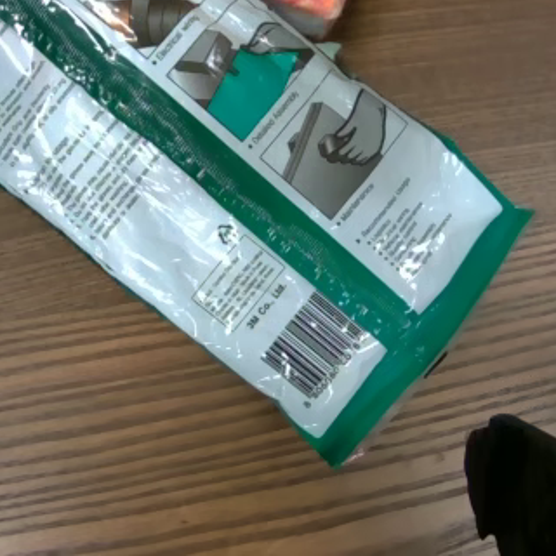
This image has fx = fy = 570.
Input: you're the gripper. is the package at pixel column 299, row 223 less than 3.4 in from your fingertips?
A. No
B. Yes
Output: A
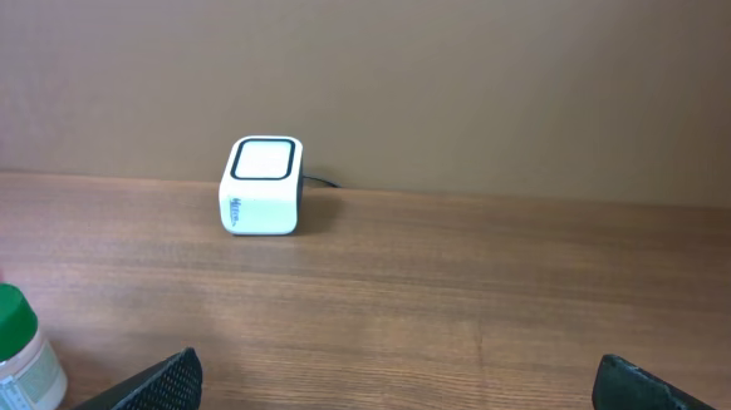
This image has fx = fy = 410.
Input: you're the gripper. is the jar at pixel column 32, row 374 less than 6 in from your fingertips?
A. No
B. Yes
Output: A
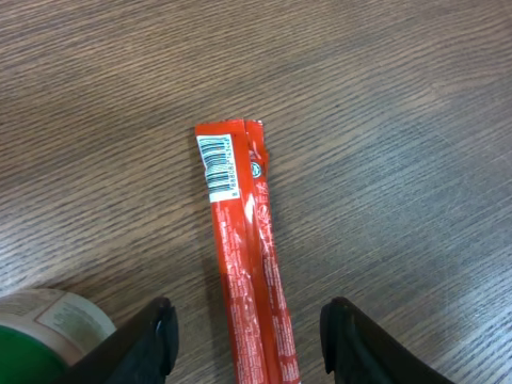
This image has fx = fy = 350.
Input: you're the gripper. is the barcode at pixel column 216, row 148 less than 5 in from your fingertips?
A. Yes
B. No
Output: A
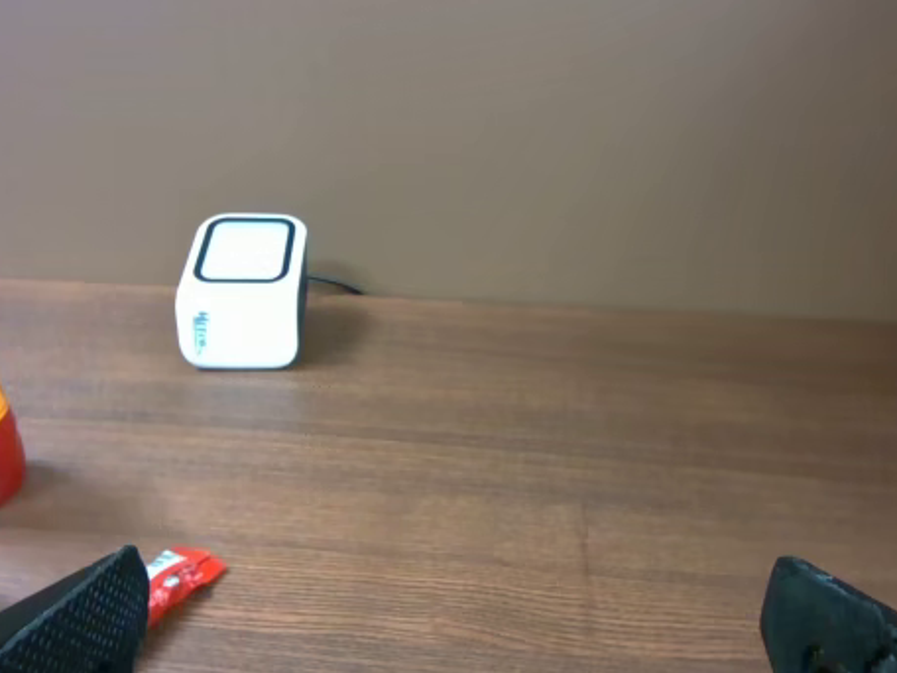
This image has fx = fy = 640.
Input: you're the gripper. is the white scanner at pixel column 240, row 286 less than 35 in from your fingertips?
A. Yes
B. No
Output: A
